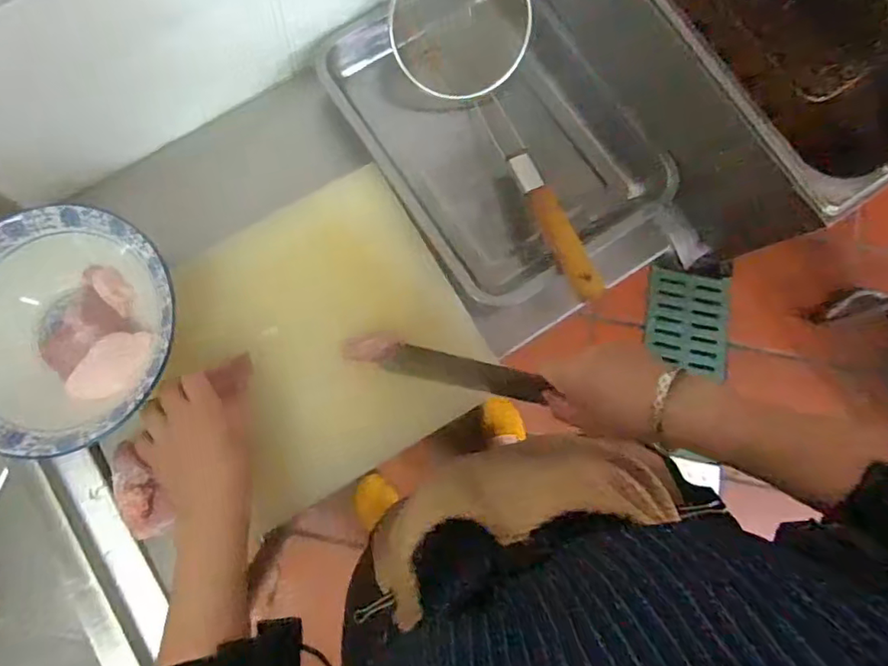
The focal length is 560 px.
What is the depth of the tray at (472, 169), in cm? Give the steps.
Opposite edges: (377, 7), (555, 275)
Physical span ≈ 35.7 cm
Span in pixels = √((555 − 377)² + (275 − 7)²) = 322 px
Distance from the camera = focal length × physical span ÷ span in pixels = 560 × 35.7 ÷ 322 = 62.1 cm
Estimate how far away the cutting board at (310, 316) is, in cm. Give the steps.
Opposite edges: (167, 377), (417, 230)
Physical span ≈ 28.7 cm
Span in pixels = √((417 − 167)² + (377 − 230)²) = 290 px
Distance from the camera = focal length × physical span ÷ span in pixels = 560 × 28.7 ÷ 290 = 55.4 cm
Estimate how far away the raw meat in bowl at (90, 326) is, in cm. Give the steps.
Opposite edges: (97, 265), (97, 403)
Physical span ≈ 12.8 cm
Span in pixels = 403 − 265 = 138 px
Distance from the camera = focal length × physical span ÷ span in pixels = 560 × 12.8 ÷ 138 = 51.9 cm
